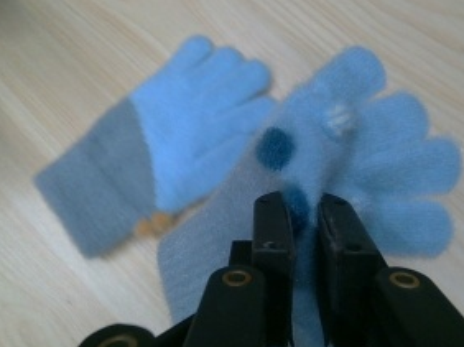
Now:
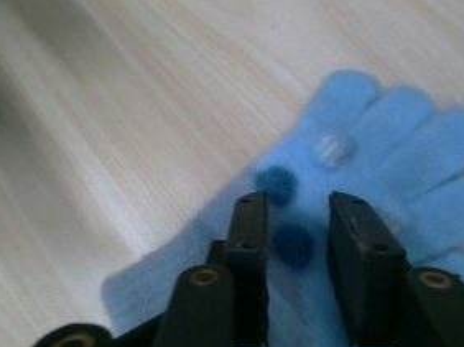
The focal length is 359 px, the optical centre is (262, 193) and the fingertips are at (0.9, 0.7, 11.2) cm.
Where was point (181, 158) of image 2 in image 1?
[78, 94]
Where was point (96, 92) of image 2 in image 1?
[13, 52]
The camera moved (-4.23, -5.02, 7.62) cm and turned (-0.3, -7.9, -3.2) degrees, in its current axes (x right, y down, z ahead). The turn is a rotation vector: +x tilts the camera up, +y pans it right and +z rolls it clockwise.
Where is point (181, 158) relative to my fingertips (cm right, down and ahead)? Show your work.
Match in image 1: (78, 94)
Lens distortion: small
Without the rotation = (78, 94) rotated by (0.3, 7.9, 3.2) degrees = (142, 89)
Disparity in y = 89 - 158 = -69 px
Pixels from centre = 89 - 193 = -104 px
Depth = (focal length · move down - pixels from centre · move ahead) / disparity = (359 · (-5.02) - (-104) · 7.62) / (-69) = (-1802.18 - (-792.48)) / (-69) = -1009.7 / (-69) = 14.6 cm
Right of the camera = (x - centre x) · depth / focal length = (181 - 262) · 14.6 / 359 = -3.3 cm
Down from the camera = (y - centre y) · depth / focal length = (158 - 193) · 14.6 / 359 = -1.4 cm
Offset = (right, down, depth) - fingertips = (-3.3, -1.4, 14.6) - (0.9, 0.7, 11.2) = (-4.2, -2.1, 3.4) cm
Would the fingertips close on that exact spot? no
